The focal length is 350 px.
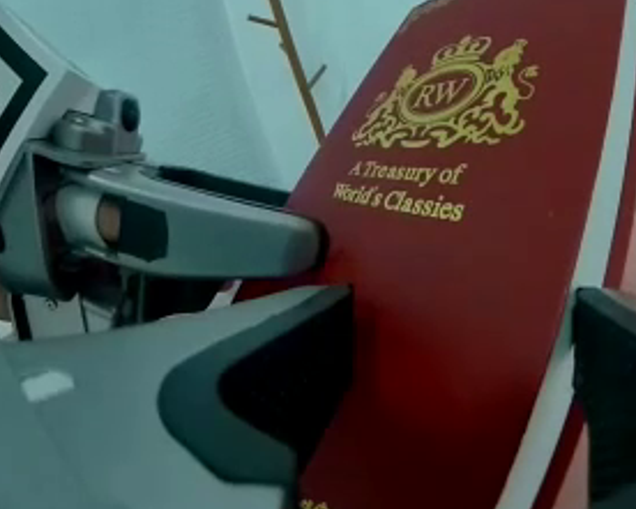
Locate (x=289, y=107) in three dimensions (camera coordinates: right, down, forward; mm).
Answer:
(-129, -521, 1256)

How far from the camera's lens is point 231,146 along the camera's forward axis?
1.235 meters

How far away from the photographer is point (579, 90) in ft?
0.236

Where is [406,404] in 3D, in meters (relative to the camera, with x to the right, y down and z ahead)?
(0.021, 0.041, 0.096)

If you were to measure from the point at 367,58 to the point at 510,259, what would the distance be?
3.488ft

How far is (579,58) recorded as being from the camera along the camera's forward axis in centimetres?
7.2

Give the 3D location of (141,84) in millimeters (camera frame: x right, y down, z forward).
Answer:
(-572, -462, 1028)

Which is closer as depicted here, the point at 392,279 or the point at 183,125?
the point at 392,279

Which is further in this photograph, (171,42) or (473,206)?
(171,42)

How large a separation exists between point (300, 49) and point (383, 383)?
1385 millimetres

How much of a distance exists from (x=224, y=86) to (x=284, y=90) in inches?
8.41

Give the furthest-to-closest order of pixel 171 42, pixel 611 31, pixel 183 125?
pixel 183 125, pixel 171 42, pixel 611 31

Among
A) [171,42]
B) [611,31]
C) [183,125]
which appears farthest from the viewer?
[183,125]

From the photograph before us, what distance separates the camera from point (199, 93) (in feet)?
3.658

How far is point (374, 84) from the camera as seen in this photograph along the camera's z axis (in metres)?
0.141

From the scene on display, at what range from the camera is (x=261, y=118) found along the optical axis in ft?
4.056

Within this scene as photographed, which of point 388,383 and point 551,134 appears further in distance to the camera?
point 388,383

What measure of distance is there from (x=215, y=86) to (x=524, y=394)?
49.69 inches

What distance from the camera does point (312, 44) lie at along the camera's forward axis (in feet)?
3.799

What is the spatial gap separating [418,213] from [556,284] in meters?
0.049

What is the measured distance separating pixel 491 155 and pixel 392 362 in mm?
67

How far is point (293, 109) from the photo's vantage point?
4.155 ft

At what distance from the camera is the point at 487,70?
9.7 centimetres
